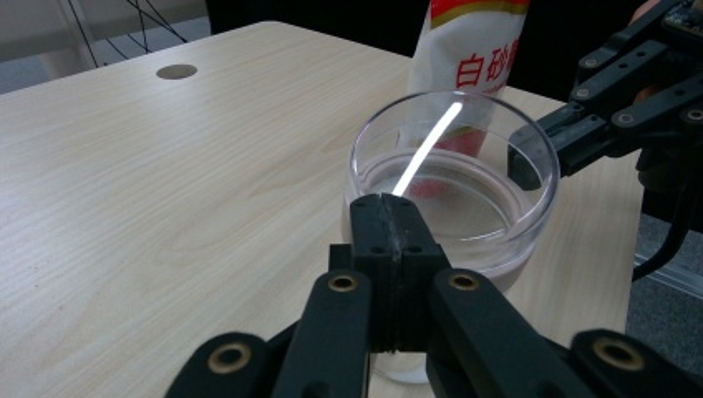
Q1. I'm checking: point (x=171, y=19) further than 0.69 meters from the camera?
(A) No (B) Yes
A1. (B)

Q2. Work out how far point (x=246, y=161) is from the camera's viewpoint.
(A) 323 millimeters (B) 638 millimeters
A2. (A)

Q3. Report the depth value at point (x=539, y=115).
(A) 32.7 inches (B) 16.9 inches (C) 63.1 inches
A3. (B)

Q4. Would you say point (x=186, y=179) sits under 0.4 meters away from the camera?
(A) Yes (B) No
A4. (A)

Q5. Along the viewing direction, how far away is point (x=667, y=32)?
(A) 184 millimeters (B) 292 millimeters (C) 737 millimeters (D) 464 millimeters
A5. (A)

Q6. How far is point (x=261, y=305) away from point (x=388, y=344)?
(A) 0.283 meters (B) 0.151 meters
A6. (B)

